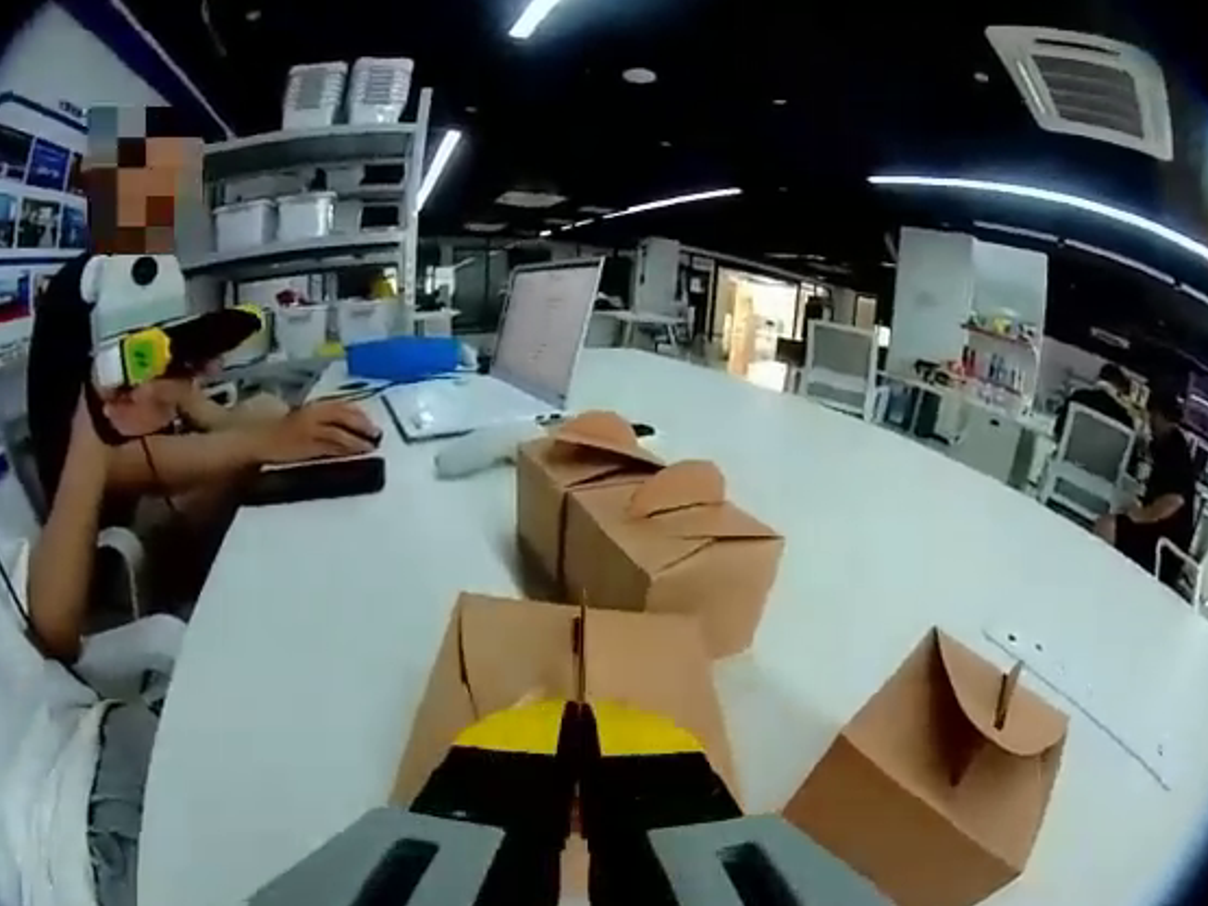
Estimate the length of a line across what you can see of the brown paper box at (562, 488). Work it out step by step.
Real span ≈ 12.0 cm
Opposite edges: (520, 537), (622, 421)
Apparent span = √((622 - 520)² + (537 - 421)²) = 154 px
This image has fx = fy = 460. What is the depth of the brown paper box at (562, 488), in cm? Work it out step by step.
Distance = focal length · real span / apparent span = 460 · 12.0 / 154 = 35.8 cm
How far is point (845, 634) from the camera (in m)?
0.275
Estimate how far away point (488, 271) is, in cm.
547.4
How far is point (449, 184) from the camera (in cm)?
449.2
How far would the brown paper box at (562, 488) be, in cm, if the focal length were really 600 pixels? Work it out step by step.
Distance = focal length · real span / apparent span = 600 · 12.0 / 154 = 46.8 cm
